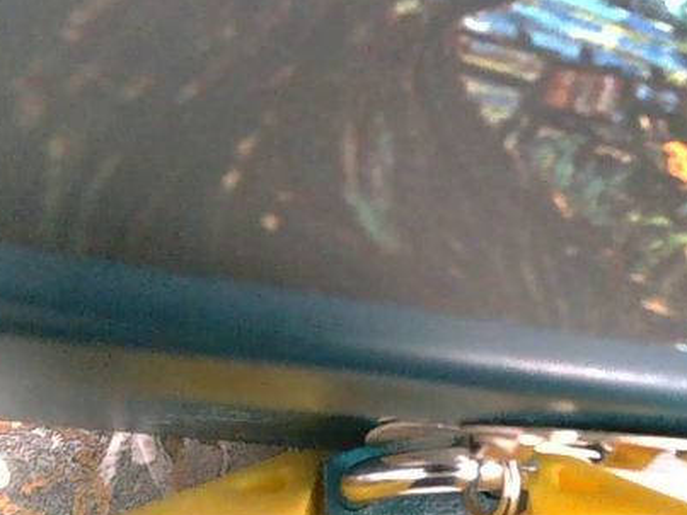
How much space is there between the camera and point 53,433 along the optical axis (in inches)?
3.72

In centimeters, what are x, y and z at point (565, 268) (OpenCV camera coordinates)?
(2.0, 0.1, 5.9)

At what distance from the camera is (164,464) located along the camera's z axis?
0.316 ft

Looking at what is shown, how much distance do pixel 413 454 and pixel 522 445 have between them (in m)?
0.013

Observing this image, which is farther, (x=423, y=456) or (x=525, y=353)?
(x=423, y=456)

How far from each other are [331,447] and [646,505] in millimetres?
40

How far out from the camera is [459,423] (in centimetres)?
7.0

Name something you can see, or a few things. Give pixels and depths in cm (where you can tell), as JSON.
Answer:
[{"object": "painted box", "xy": [365, 84]}, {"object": "key", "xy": [394, 512], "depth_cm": 8.2}]

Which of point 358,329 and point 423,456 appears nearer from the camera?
point 358,329

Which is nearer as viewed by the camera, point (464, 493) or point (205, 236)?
point (205, 236)

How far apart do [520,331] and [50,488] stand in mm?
69

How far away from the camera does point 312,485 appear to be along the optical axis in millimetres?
80

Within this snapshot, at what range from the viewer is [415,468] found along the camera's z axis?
0.075 metres

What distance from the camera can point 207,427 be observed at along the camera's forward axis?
84mm

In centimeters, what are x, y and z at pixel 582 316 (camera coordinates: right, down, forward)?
(2.1, 0.5, 5.8)

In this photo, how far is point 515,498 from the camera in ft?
0.246

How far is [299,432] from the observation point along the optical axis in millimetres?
83

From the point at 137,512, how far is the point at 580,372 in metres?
0.050
